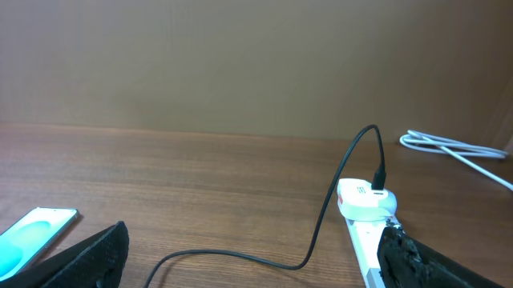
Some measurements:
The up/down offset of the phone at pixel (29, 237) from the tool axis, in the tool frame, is 167 millimetres down.
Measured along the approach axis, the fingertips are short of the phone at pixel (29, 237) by 168 millimetres.
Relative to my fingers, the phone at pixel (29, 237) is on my left.
